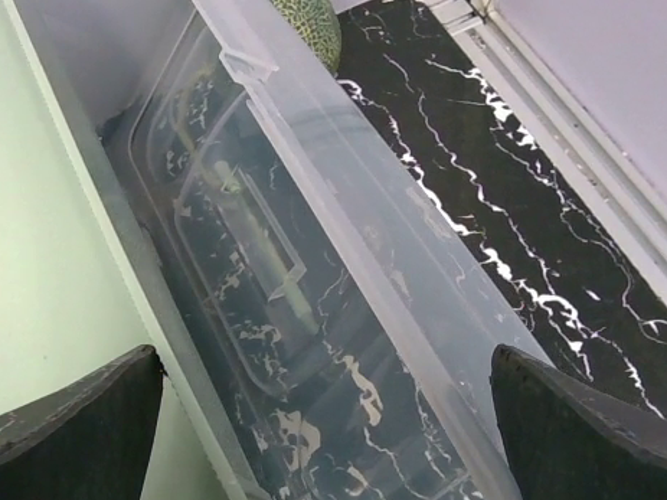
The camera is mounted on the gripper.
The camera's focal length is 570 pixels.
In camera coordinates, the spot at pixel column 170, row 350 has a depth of 0.147 meters.
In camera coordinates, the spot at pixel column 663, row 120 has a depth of 0.412 meters.
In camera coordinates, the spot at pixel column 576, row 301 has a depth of 0.382 meters.
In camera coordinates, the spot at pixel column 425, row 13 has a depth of 0.539 meters.
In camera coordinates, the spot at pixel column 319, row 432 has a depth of 0.369 meters.
